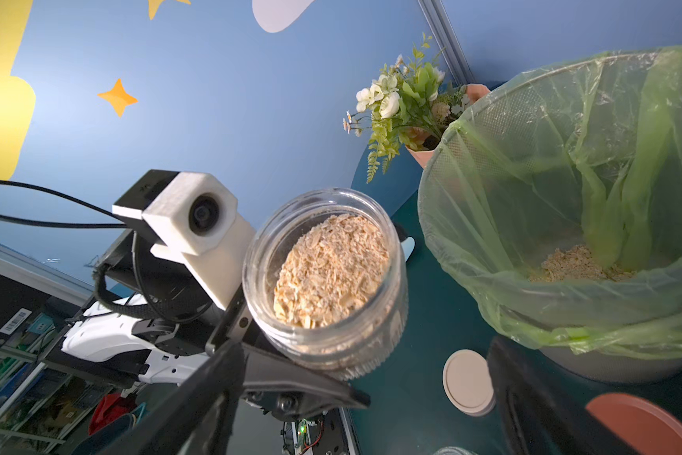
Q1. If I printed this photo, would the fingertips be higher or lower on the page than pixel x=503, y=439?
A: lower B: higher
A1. B

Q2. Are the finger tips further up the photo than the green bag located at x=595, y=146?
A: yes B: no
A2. B

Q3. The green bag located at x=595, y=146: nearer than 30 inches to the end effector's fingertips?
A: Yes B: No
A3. A

